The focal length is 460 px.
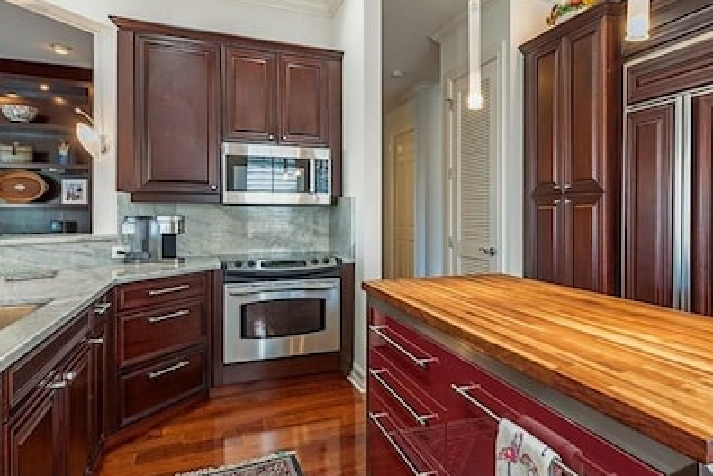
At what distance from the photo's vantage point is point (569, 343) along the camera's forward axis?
104 cm

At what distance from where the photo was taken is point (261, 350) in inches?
128

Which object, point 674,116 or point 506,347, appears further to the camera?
point 674,116

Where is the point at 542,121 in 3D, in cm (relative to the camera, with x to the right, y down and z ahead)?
(131, -81, 304)

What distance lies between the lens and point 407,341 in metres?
1.60

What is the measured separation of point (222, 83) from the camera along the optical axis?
3.33 m

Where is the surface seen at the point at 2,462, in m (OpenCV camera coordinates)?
(-0.90, 0.58, 1.32)

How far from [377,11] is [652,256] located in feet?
7.79

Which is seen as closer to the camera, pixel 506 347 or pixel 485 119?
pixel 506 347

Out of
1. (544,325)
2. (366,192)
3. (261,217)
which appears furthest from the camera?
(261,217)

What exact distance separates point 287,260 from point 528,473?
2.56 meters

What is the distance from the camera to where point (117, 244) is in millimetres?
3274

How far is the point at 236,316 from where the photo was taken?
3.18 meters

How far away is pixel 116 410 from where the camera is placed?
265 cm

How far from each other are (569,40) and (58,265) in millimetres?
3447

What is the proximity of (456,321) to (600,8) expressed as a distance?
7.60 ft

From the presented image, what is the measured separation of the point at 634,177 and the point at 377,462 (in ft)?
6.57

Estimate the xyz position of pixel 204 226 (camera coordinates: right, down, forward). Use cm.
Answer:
(-117, -10, 378)

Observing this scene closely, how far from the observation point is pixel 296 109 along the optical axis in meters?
3.48

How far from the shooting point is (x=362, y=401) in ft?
9.84

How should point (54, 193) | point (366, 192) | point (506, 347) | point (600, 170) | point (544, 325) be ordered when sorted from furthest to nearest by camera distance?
point (54, 193), point (366, 192), point (600, 170), point (544, 325), point (506, 347)

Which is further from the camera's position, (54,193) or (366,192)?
(54,193)

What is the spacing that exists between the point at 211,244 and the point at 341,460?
209 centimetres
